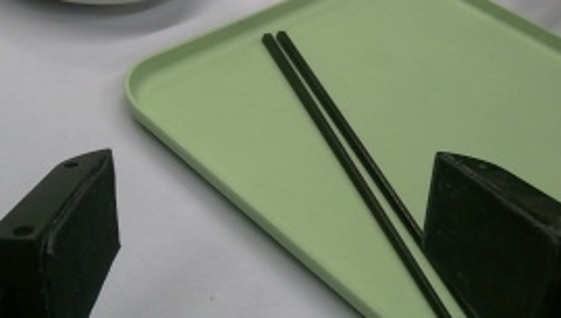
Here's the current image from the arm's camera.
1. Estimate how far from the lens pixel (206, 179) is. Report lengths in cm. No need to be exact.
Close to 22 cm.
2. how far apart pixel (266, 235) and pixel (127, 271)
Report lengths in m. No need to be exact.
Best guess: 0.07 m.
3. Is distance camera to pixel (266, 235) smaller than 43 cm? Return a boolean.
true
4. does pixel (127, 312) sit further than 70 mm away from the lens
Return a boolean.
true
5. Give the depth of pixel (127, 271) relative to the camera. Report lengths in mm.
That's 181 mm.
